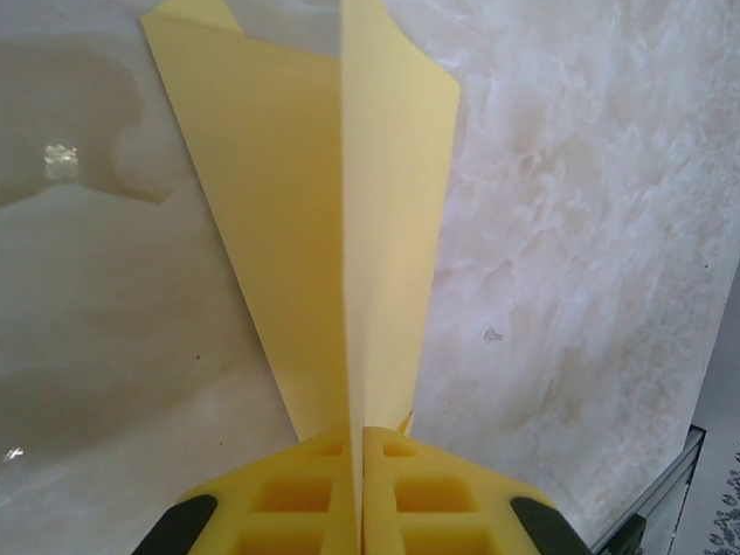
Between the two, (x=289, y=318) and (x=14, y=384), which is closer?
(x=14, y=384)

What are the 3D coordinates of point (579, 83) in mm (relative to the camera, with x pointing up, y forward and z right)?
(78, 184, 84)

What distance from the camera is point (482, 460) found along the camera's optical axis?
0.208 metres

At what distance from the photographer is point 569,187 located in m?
0.199

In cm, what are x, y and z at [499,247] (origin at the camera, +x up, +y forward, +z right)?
(1.1, 17.4, 4.9)

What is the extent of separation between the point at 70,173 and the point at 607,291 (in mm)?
258

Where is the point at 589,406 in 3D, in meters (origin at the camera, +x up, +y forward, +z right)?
(-0.079, 0.285, 0.136)

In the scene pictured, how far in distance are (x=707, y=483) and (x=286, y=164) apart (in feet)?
2.330

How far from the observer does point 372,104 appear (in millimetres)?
117

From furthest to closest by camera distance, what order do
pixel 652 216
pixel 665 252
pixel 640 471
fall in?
pixel 640 471 → pixel 665 252 → pixel 652 216

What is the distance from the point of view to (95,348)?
0.089 m

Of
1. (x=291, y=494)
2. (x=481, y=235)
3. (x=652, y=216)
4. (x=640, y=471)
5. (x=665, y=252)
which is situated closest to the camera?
(x=291, y=494)

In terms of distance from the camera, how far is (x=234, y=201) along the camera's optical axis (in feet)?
0.324

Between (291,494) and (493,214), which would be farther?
(493,214)

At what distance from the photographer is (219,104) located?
0.092m

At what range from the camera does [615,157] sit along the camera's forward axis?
222 mm

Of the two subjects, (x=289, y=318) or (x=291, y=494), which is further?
(x=289, y=318)

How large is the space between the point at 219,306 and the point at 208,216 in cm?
2.1

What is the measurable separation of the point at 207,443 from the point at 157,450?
12mm

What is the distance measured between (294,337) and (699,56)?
0.945ft

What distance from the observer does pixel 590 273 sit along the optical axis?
236 millimetres

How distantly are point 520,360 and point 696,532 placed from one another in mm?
600

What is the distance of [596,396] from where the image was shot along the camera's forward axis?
0.289m
